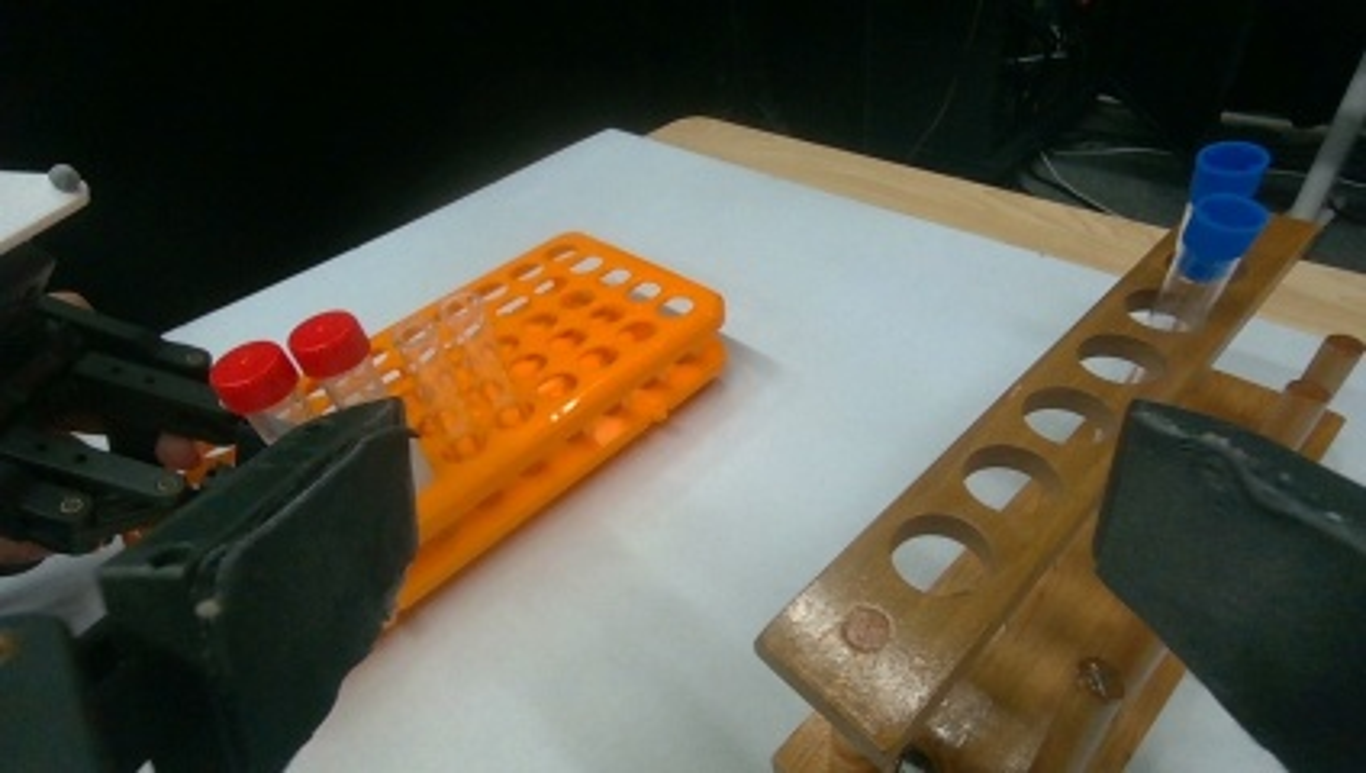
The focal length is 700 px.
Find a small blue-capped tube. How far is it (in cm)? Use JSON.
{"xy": [1232, 217], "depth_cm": 18.7}
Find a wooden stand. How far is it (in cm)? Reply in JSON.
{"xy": [1045, 700], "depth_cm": 19.9}
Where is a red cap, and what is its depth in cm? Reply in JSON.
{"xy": [252, 378], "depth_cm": 19.3}
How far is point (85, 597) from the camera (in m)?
0.299
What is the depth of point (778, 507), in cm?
28.5
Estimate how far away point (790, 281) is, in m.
0.409
